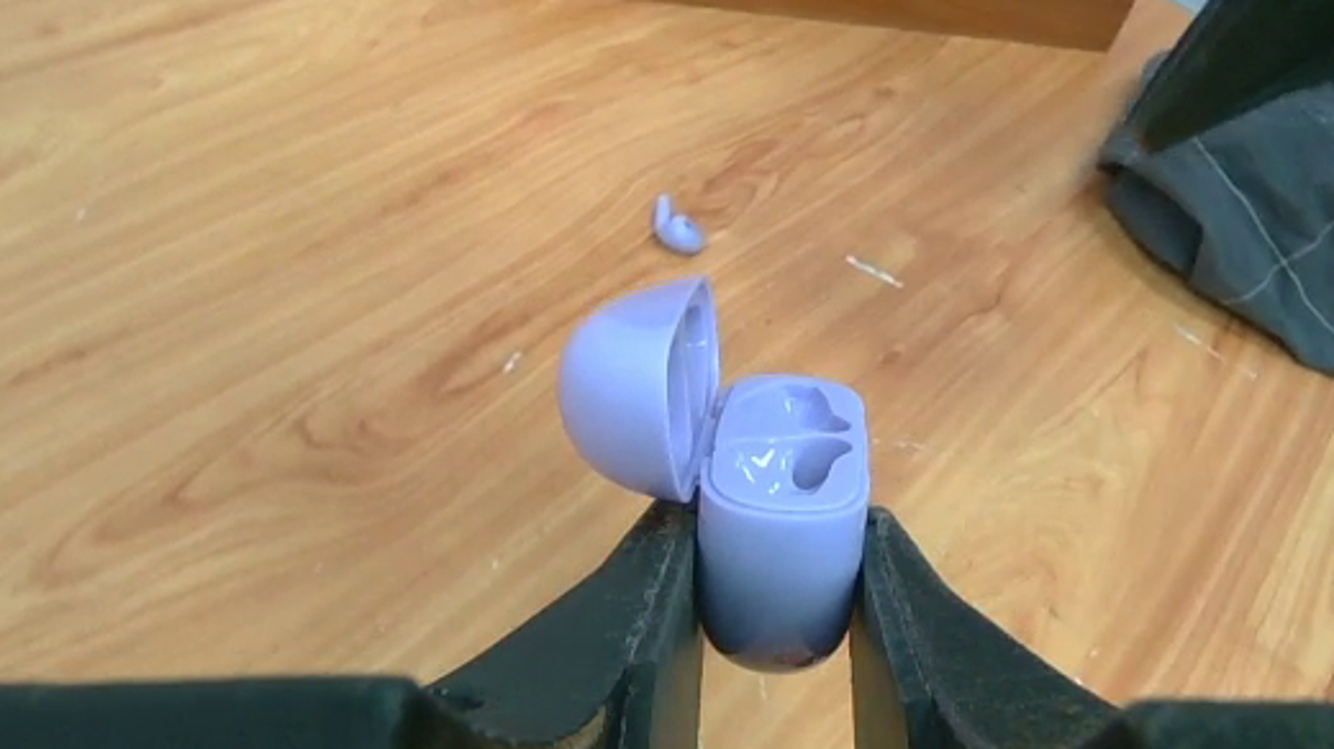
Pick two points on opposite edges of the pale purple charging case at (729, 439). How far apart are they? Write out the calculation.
Real size ≈ 4.7 cm
Opposite edges: (627, 295), (851, 611)
Apparent size = sqrt((851 - 627)^2 + (611 - 295)^2) = 387 px
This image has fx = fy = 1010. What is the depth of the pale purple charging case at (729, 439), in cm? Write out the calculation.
Distance from the camera = focal length * real size / apparent size = 1010 * 4.7 / 387 = 12.3 cm
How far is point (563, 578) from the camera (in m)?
0.306
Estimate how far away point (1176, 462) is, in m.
0.392
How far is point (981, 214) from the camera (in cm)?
46.6
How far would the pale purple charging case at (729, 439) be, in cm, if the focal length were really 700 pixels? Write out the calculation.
Distance from the camera = focal length * real size / apparent size = 700 * 4.7 / 387 = 8.5 cm
